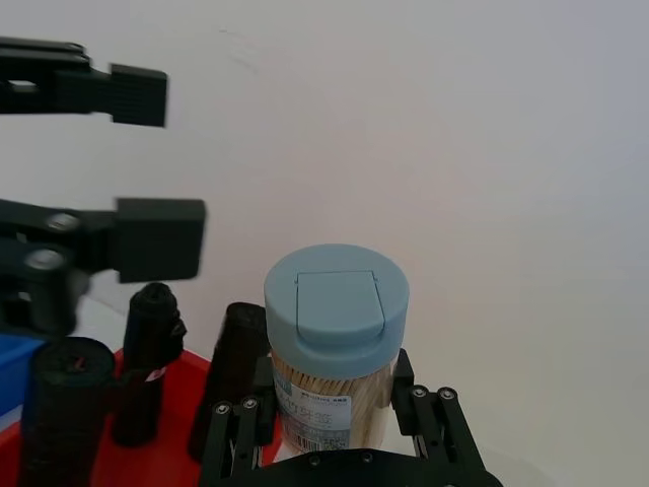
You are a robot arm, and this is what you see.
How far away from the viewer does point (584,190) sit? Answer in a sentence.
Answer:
Along the camera's viewing axis, point (584,190) is 34 cm out.
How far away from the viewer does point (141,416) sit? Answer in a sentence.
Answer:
Along the camera's viewing axis, point (141,416) is 35 cm out.
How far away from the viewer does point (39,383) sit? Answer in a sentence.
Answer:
Along the camera's viewing axis, point (39,383) is 22 cm out.
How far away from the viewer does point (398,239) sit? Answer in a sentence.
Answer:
Along the camera's viewing axis, point (398,239) is 41 cm out.
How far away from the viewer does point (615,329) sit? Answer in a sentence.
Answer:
Along the camera's viewing axis, point (615,329) is 37 cm out.
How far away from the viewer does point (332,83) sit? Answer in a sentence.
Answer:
Along the camera's viewing axis, point (332,83) is 38 cm out.
